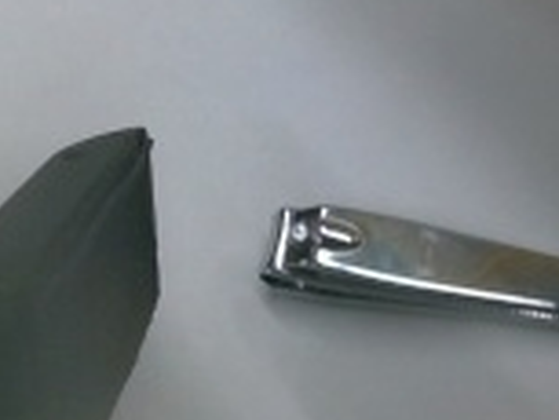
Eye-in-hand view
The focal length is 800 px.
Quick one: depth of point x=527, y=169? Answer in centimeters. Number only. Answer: 13.3
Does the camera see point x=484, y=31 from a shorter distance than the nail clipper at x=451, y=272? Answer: Nope.
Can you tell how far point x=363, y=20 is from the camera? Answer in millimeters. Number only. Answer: 156
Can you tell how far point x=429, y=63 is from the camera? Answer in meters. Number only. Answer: 0.148
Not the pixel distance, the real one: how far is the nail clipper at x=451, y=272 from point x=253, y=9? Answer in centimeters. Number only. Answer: 7.4
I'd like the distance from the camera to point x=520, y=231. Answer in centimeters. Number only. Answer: 12.8
